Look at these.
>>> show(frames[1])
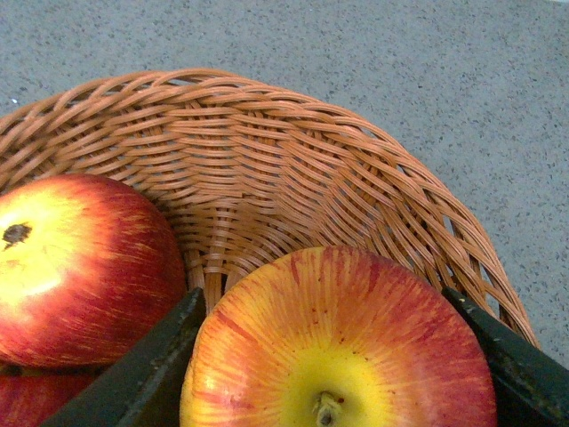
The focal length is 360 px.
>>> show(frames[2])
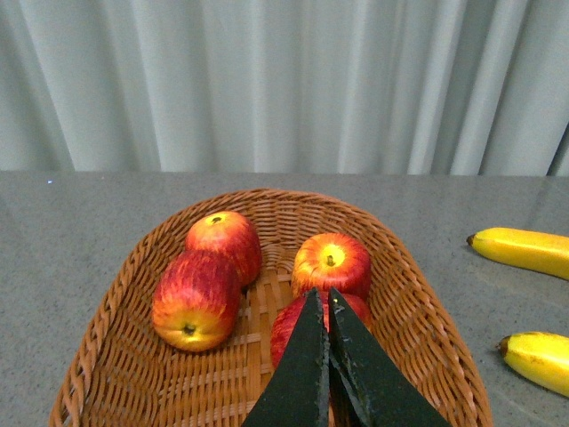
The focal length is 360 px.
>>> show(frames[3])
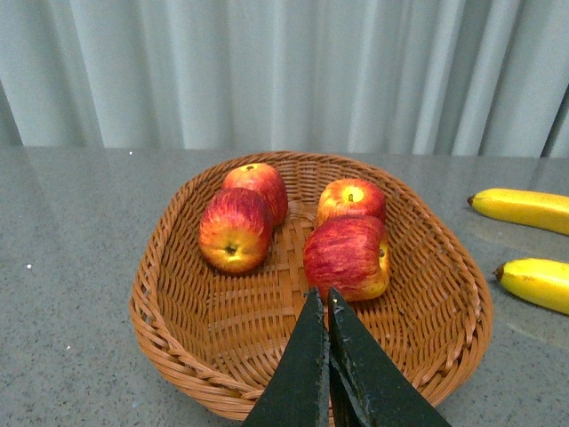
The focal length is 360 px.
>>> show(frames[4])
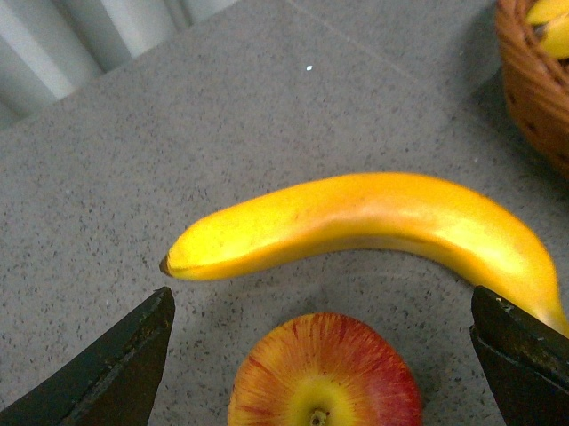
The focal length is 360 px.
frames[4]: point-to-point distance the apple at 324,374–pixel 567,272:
14.3 cm
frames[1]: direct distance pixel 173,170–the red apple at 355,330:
13.0 cm
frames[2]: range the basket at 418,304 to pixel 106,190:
48.7 cm
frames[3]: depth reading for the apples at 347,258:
25.3 cm
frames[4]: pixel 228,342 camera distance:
18.0 cm
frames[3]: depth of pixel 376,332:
26.4 cm
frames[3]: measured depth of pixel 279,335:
26.0 cm
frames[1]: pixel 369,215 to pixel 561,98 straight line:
20.1 cm
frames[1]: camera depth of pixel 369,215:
15.4 cm
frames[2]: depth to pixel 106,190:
55.0 cm
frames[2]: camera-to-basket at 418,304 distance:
25.7 cm
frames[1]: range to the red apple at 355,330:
6.7 cm
